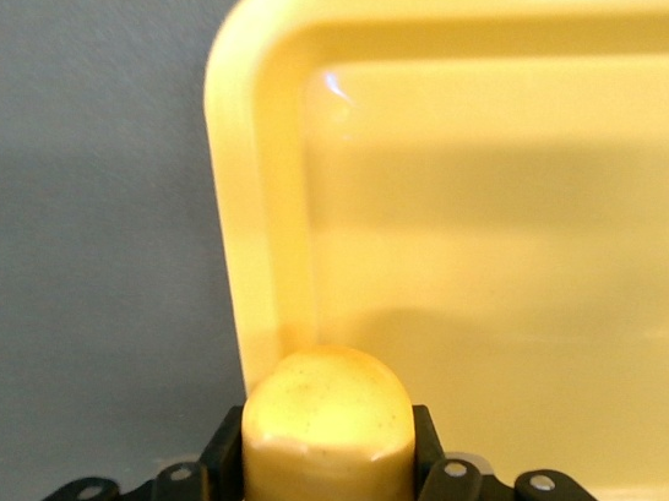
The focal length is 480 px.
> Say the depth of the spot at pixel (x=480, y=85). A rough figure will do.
0.16 m from the camera.
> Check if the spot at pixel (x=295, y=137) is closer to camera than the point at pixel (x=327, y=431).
No.
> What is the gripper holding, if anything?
It appears to be holding a smooth yellow object with a rounded top.
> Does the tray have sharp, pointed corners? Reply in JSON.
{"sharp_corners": false, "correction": "The tray's visible corner is rounded."}
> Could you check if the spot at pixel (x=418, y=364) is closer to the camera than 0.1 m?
No.
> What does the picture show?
A black gripper at the bottom edge with a rounded yellow object between its fingers, next to a yellow tray on a grey surface.
